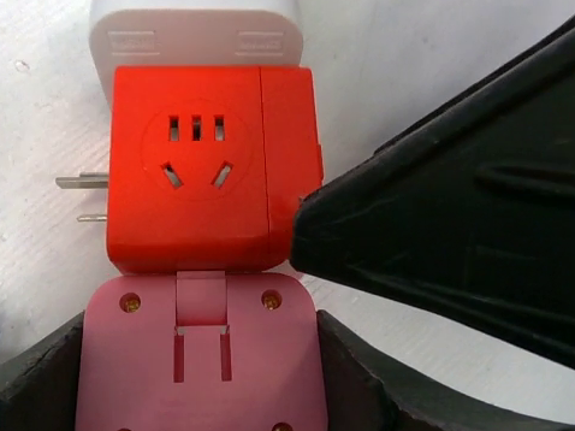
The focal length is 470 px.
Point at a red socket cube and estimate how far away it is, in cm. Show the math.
Location: (196, 165)
Edges: (110, 169), (321, 169)
Size in pixels = 321 - 110 = 211 px
Real size ~ 5.7 cm
Depth = focal length * real size / size in pixels = 470 * 5.7 / 211 = 12.7 cm
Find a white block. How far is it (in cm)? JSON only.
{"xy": [196, 10], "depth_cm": 11.9}
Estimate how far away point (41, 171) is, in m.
0.183
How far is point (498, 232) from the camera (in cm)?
7.0
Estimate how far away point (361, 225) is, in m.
0.081
